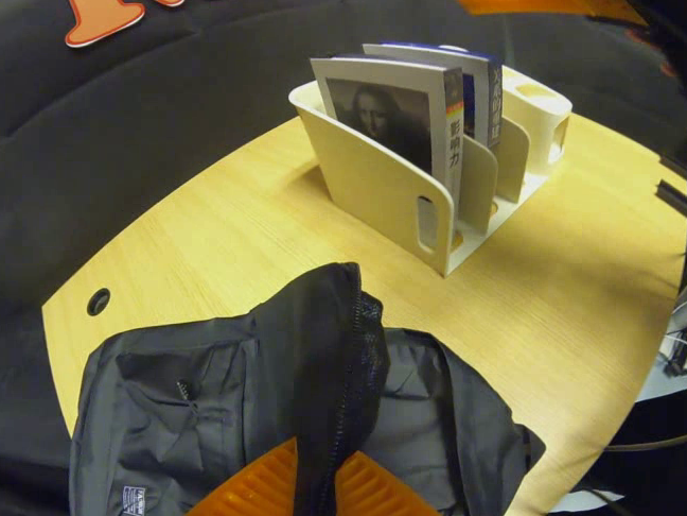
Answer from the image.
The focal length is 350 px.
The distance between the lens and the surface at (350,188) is 16 inches.
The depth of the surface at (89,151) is 15 inches.
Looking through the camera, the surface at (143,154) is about 19 inches away.
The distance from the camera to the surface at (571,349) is 11 inches.
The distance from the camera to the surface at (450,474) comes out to 8 inches.
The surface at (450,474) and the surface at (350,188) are 14 inches apart.
